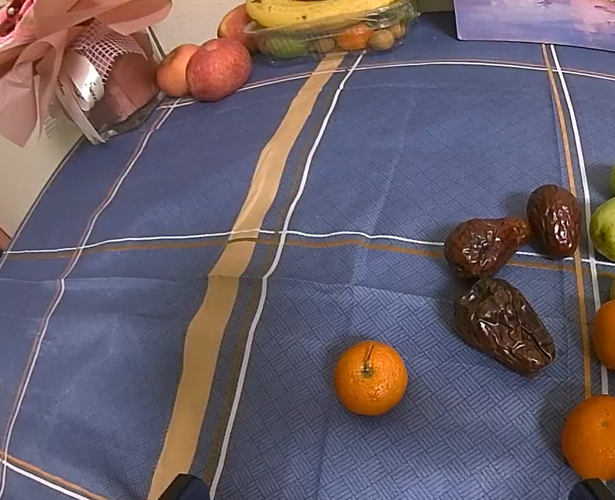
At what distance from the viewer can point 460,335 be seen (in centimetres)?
20.7

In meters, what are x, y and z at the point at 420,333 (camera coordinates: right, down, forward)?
(0.059, 0.043, 0.216)

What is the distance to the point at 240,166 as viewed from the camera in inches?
14.22

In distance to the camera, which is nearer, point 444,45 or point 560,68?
point 560,68

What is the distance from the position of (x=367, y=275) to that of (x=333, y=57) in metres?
0.307

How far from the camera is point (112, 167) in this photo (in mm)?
470

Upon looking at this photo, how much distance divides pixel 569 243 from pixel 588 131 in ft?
0.424

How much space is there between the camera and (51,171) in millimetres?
562

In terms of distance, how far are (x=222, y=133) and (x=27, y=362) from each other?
0.280 m

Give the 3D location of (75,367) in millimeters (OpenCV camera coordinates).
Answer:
(-186, 79, 295)

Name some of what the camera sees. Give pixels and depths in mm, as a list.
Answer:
- lone round orange tangerine (369,377): 186 mm

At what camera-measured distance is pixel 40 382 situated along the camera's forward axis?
0.304 m

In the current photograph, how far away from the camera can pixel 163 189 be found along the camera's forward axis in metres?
0.389

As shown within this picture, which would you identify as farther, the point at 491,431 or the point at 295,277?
the point at 295,277

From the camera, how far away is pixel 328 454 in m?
0.192

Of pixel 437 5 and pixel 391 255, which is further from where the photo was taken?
pixel 437 5

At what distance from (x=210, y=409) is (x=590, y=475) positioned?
202 mm

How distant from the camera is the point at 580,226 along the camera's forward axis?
0.225 meters
